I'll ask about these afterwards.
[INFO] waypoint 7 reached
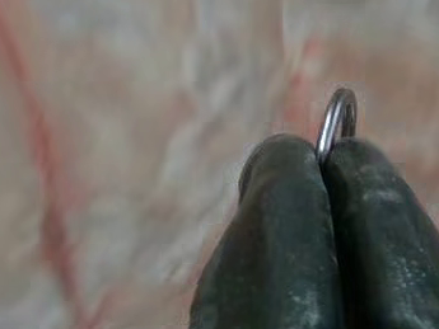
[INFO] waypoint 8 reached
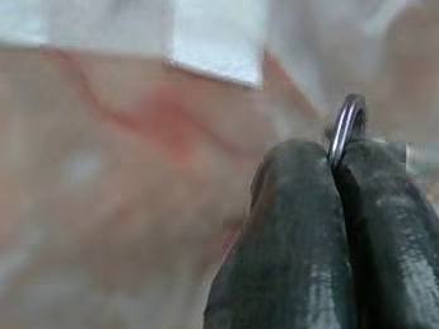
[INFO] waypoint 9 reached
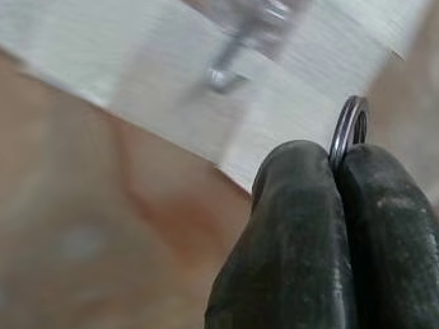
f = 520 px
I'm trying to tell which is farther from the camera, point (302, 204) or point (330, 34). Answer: Point (330, 34)
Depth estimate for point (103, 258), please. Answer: 15.4 cm
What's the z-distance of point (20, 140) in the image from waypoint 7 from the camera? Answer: 29.0 cm
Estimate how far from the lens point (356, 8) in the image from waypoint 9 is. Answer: 14.5 cm
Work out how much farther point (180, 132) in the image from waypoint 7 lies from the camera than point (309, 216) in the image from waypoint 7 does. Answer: 25.0 cm
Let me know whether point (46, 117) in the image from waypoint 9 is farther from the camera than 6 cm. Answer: Yes
